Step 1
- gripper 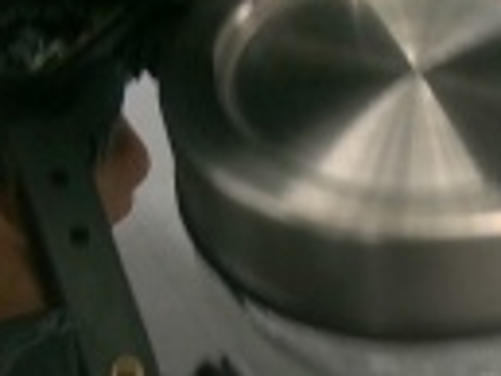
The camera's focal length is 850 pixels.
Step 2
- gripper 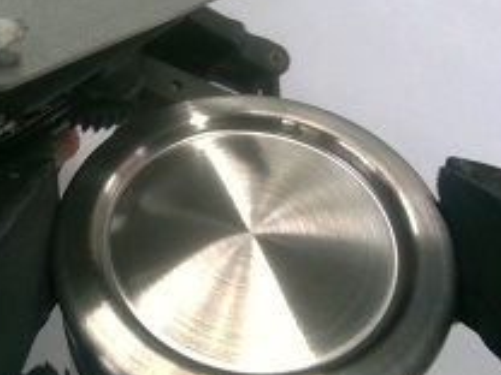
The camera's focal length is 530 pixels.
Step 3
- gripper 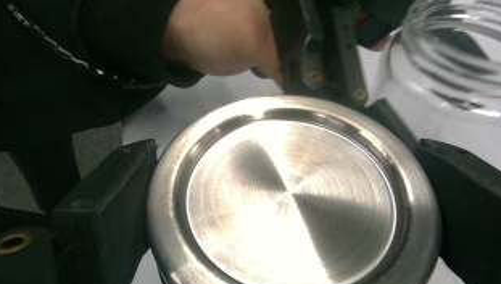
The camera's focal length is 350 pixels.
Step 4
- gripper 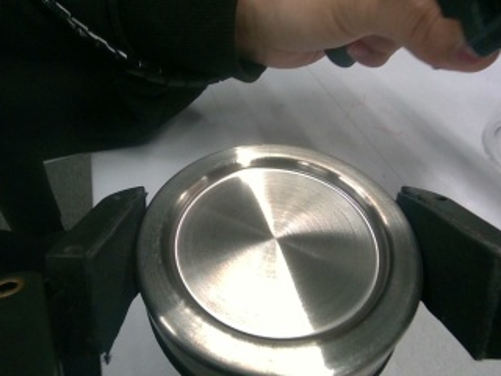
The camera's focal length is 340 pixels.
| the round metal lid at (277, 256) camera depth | 3.0 inches |
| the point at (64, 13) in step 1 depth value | 5.7 inches |
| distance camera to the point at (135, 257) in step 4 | 3.0 inches |
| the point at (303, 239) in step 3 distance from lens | 2.9 inches |
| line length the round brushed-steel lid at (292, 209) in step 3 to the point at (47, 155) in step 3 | 18.4 inches |
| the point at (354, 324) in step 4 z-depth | 2.7 inches |
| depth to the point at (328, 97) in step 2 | 13.1 inches |
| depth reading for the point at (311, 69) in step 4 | 12.4 inches |
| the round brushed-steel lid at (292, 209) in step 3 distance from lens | 3.0 inches |
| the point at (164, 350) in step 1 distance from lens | 10.8 inches |
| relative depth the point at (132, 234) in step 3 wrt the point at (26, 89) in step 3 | -7.4 inches |
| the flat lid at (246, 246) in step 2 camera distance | 3.3 inches |
